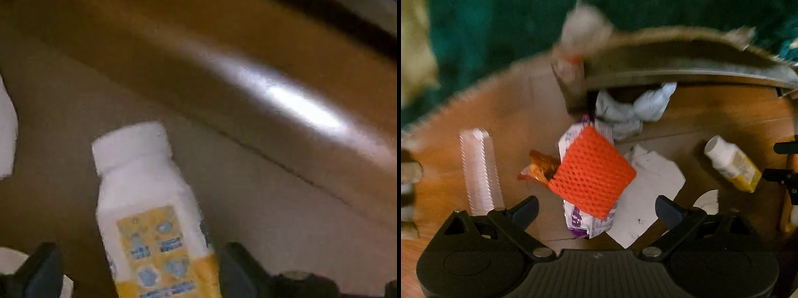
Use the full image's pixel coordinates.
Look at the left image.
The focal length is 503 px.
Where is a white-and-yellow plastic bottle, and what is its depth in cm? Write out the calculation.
Position in the image: (162, 270)
Endpoints: (113, 275), (211, 246)
Span in the image = sqrt((211 - 113)^2 + (275 - 246)^2) = 102 px
Physical span: about 4.3 cm
Distance = focal length * physical span / span in the image = 503 * 4.3 / 102 = 21.2 cm
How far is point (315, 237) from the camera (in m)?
0.252
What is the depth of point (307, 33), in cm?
26.7
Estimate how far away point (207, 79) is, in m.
0.270
